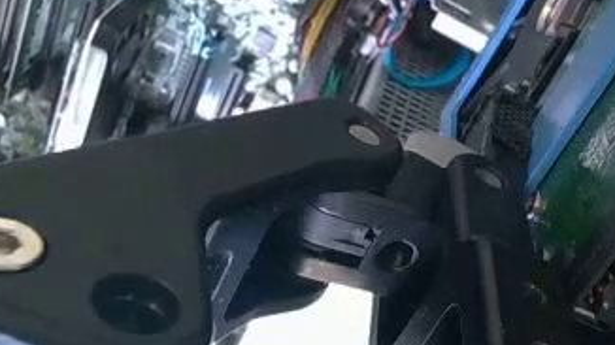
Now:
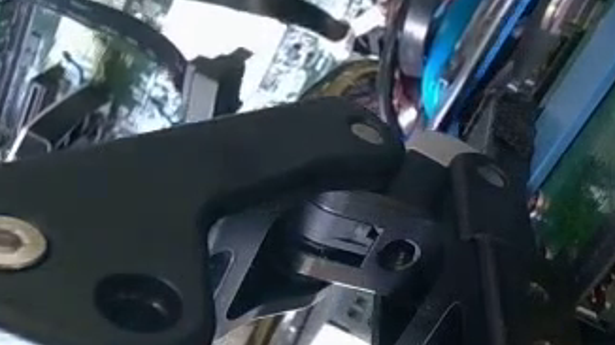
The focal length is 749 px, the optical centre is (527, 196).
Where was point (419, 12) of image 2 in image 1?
out of view
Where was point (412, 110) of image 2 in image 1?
out of view
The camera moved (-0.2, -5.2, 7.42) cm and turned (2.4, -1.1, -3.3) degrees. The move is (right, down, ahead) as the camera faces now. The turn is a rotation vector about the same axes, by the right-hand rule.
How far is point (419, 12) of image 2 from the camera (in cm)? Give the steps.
Same point in image 1: out of view, so can't triangulate
Depth: about 21.7 cm
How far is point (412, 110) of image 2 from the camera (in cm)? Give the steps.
Same point in image 1: out of view, so can't triangulate
Depth: about 25.5 cm
